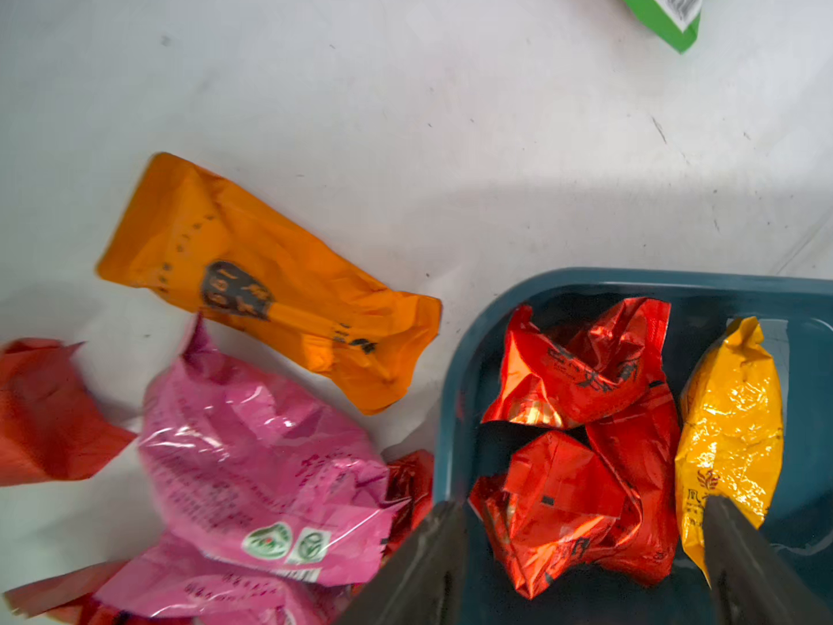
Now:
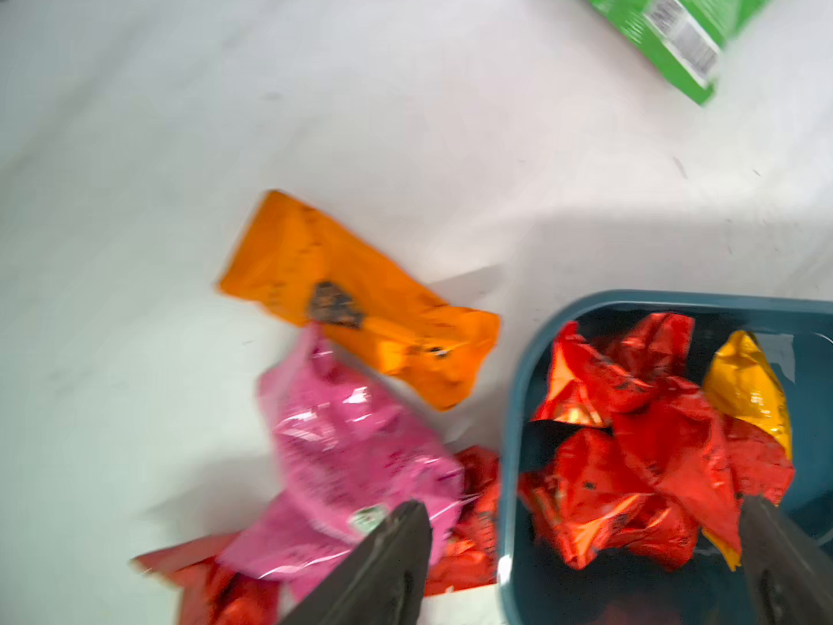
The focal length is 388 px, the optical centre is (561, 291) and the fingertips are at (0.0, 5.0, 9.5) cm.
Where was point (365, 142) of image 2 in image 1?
[282, 98]
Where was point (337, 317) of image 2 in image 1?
[240, 305]
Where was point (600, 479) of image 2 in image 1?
[559, 492]
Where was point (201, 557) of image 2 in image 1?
[75, 596]
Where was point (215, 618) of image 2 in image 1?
out of view
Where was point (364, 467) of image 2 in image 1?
[269, 479]
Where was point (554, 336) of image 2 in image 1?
[502, 324]
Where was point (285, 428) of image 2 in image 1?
[158, 440]
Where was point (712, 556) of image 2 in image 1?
[692, 571]
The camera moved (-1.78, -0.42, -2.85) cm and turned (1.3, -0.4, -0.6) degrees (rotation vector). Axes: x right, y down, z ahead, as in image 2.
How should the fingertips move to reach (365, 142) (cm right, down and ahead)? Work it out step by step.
Match in image 1: (282, 98)
Lens distortion: small
Without the rotation = (282, 98) rotated by (-1.3, 0.4, 0.6) degrees = (291, 107)
Disparity in x = 291 - 365 = -74 px
Pixels from centre = 291 - 561 = -270 px
Depth = (focal length * move right - pixels from centre * move ahead) / disparity = (388 * (-1.78) - (-270) * (-2.85)) / (-74) = (-690.64 - 769.5) / (-74) = -1460.14 / (-74) = 19.7 cm
Right of the camera ~ -10.0 cm
Down from the camera ~ -7.1 cm
From the fingertips = (right, down, depth) - fingertips = (-10.0, -7.1, 19.7) - (0.0, 5.0, 9.5) = (-10.0, -12.1, 10.2) cm
Between the fingers? no
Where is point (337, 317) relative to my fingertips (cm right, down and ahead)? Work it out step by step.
Match in image 1: (240, 305)
Lens distortion: small
Without the rotation = (240, 305) rotated by (-1.3, 0.4, 0.6) degrees = (244, 310)
Disparity in x = 244 - 337 = -93 px
Pixels from centre = 244 - 561 = -317 px
Depth = (focal length * move right - pixels from centre * move ahead) / disparity = (388 * (-1.78) - (-317) * (-2.85)) / (-93) = (-690.64 - 903.45) / (-93) = -1594.09 / (-93) = 17.1 cm
Right of the camera = (x - centre x) * depth / focal length = (337 - 561) * 17.1 / 388 = -9.9 cm
Down from the camera = (y - centre y) * depth / focal length = (317 - 291) * 17.1 / 388 = 1.1 cm
From the fingertips = (right, down, depth) - fingertips = (-9.9, 1.1, 17.1) - (0.0, 5.0, 9.5) = (-9.9, -3.9, 7.6) cm
Between the fingers? no
